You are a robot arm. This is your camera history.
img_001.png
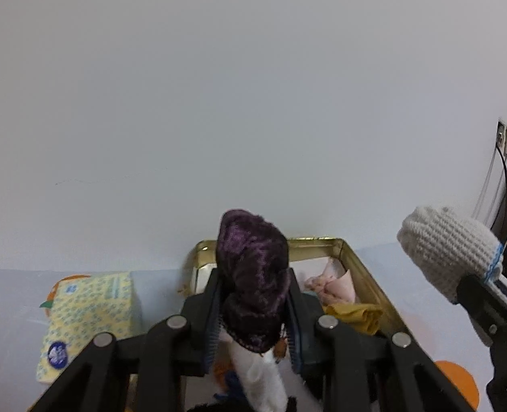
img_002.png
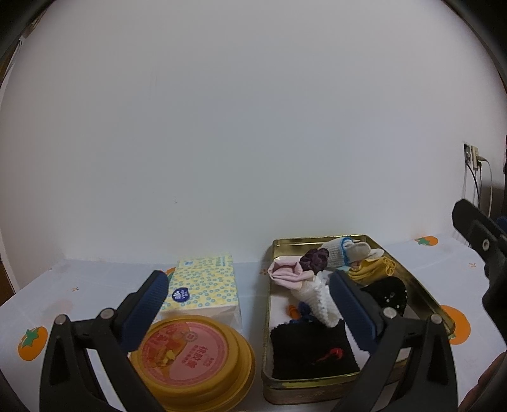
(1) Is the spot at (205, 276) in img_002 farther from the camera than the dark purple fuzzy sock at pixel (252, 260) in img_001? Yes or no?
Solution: yes
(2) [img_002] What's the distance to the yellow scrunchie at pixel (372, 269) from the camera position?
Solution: 219 mm
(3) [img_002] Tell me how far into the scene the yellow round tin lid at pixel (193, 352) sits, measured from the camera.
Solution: 130 mm
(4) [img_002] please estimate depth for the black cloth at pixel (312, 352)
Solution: 142 mm
